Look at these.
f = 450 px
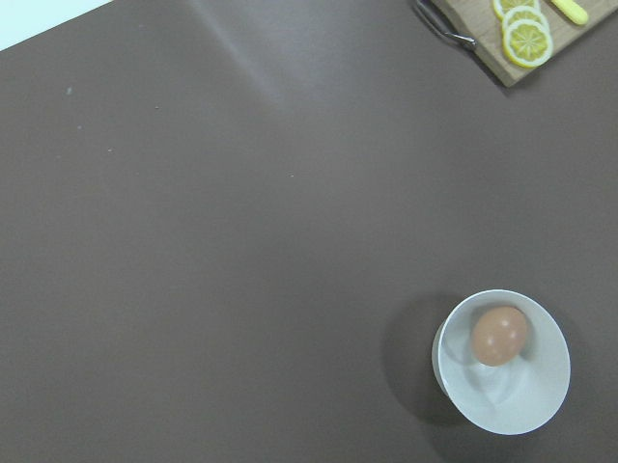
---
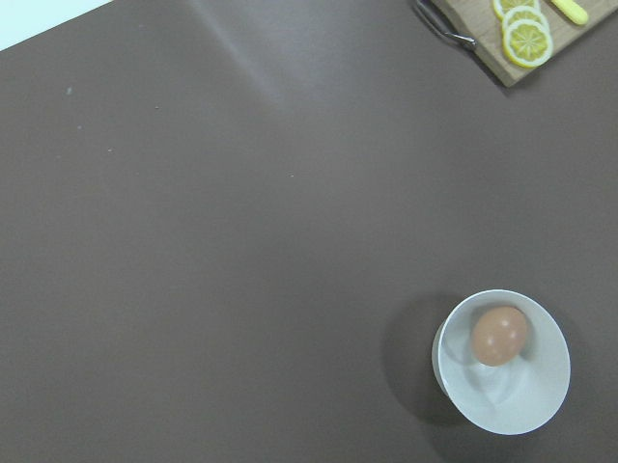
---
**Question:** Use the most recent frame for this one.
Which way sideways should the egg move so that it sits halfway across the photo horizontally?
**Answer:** Left.

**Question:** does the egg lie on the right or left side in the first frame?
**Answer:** Right.

